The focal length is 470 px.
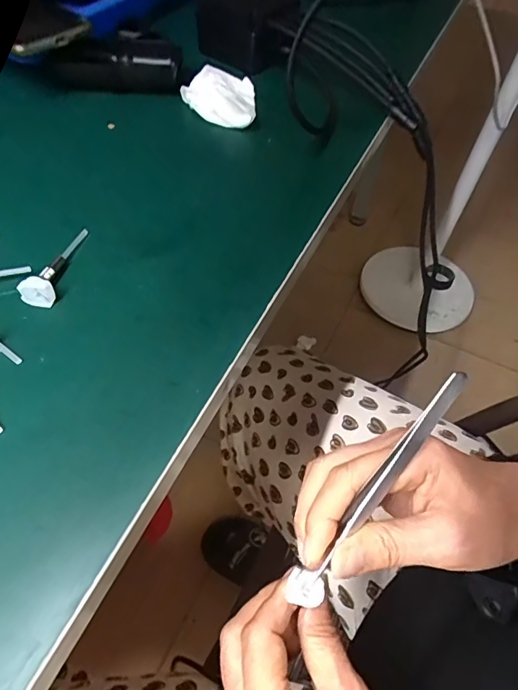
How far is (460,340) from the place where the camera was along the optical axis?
1.109 metres

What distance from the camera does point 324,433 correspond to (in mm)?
491

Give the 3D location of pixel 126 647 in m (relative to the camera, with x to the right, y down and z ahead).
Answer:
(-0.218, 0.496, 0.776)

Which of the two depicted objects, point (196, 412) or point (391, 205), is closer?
point (196, 412)

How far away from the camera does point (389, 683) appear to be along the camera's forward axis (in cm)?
28.1

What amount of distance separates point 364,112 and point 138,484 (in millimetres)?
352

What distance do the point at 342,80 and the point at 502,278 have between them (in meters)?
1.041

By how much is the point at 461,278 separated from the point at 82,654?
1093 millimetres

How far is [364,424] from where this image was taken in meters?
0.484

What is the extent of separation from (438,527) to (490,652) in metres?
0.115

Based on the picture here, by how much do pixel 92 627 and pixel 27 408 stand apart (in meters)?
0.700

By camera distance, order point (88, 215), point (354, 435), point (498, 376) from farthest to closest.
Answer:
1. point (498, 376)
2. point (354, 435)
3. point (88, 215)

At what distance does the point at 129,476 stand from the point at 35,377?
7.7 centimetres

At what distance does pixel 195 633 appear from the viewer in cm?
77.9

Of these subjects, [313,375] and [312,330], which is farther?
[312,330]

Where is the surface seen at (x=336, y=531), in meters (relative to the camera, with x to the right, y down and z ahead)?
(0.037, 0.089, 0.224)

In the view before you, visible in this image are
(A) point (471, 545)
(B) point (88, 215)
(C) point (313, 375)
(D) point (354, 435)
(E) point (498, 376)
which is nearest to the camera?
(A) point (471, 545)

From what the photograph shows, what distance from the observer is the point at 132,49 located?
42.4cm

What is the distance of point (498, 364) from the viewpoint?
3.551 ft

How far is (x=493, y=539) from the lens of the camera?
225mm

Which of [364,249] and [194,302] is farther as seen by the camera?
[364,249]

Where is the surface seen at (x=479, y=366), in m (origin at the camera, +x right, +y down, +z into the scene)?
(0.510, 0.049, 1.096)

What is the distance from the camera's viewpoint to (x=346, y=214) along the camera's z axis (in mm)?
1236
